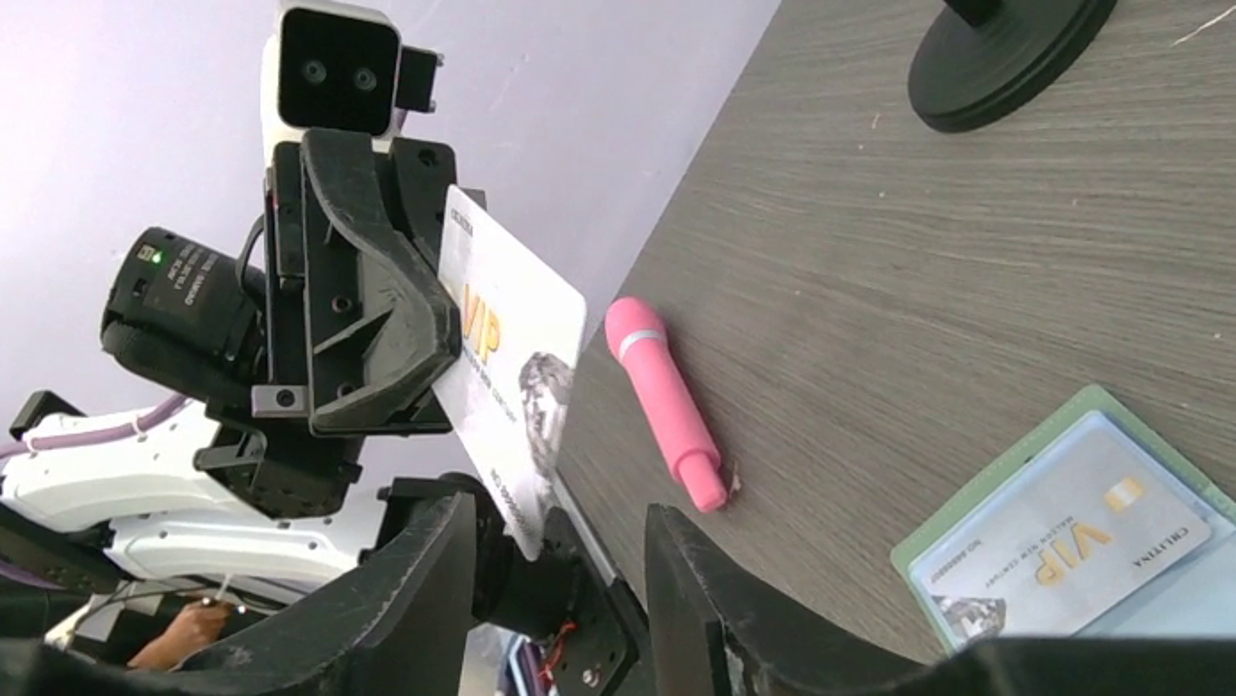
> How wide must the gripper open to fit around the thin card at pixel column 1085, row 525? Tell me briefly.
The thin card at pixel column 1085, row 525: about 5.7 cm.
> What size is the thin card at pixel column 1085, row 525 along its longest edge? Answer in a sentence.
I'd guess 8.8 cm.
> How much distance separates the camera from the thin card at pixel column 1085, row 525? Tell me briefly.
Around 26.2 cm.
